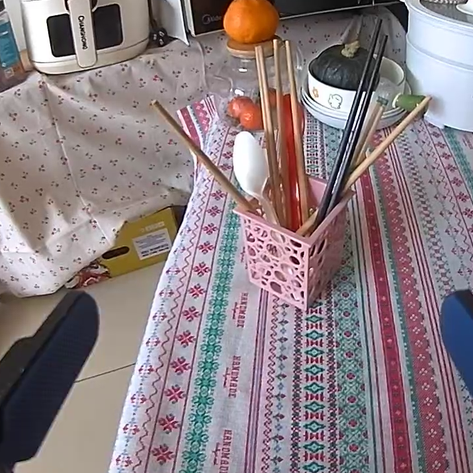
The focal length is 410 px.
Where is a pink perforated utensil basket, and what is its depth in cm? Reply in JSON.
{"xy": [294, 266], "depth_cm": 33.9}
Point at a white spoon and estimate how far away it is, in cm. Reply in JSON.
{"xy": [250, 159], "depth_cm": 33.2}
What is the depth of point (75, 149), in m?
0.677
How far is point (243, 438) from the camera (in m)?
0.268
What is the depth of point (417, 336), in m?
0.330
